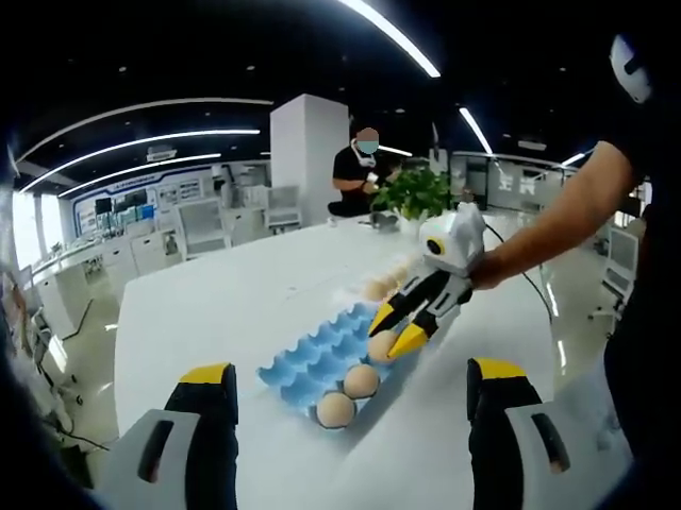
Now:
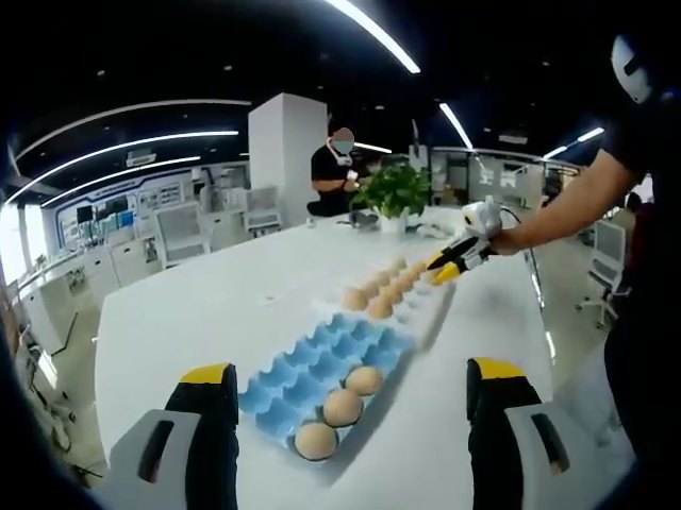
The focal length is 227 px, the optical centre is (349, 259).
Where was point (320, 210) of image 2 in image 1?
[341, 210]
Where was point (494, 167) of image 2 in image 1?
[513, 173]
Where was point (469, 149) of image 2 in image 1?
[489, 154]
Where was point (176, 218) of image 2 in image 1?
[197, 212]
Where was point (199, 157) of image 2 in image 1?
[220, 154]
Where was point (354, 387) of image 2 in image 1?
[373, 364]
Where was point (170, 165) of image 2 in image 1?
[190, 161]
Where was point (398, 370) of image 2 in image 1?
[412, 355]
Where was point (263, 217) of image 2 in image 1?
[283, 215]
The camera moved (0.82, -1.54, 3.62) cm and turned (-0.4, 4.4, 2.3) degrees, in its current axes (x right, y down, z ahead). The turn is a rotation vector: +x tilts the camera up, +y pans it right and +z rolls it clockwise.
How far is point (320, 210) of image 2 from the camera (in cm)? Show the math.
In image 1: (341, 210)
Lens distortion: small
Without the rotation = (341, 210) rotated by (0.4, -4.4, -2.3) degrees = (321, 209)
Parallax in x = 321 − 320 = 1 px, too small to triangulate
Depth ≈ 188.0 cm
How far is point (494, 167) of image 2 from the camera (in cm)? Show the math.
In image 1: (513, 173)
Lens distortion: too large to triangulate
Depth ≈ 484.3 cm
